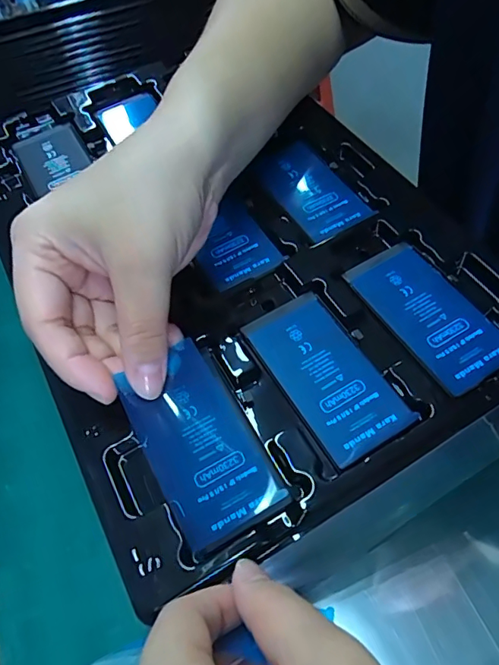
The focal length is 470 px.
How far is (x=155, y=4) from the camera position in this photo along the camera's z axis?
384 mm

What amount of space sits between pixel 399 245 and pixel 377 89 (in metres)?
0.562

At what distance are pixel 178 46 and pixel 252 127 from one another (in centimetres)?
23.3

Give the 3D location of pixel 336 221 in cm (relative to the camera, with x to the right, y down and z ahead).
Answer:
(5.1, -6.5, 27.5)

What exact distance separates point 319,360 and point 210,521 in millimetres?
88

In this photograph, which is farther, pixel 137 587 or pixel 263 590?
pixel 137 587

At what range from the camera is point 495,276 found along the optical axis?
0.786 feet

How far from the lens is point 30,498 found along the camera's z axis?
27.7cm

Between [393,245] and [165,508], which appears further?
[393,245]

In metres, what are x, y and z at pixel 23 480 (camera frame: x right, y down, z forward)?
(-0.134, 0.087, 0.282)

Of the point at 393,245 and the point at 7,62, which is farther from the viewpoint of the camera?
the point at 7,62

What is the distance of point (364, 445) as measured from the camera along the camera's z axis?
0.677 ft

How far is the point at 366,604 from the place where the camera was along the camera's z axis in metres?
0.240

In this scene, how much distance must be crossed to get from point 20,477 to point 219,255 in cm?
17.7

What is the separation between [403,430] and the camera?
0.209 m

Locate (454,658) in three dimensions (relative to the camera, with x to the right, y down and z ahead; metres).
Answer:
(0.097, 0.155, 0.226)

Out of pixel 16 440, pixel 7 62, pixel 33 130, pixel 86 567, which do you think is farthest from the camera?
pixel 7 62

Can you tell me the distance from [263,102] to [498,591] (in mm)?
283

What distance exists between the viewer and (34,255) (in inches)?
7.49

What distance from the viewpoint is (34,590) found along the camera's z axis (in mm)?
252

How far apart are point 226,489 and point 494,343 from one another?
0.469 feet

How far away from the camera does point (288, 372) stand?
9.00 inches

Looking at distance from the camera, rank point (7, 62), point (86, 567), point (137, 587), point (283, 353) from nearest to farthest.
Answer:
point (137, 587), point (283, 353), point (86, 567), point (7, 62)
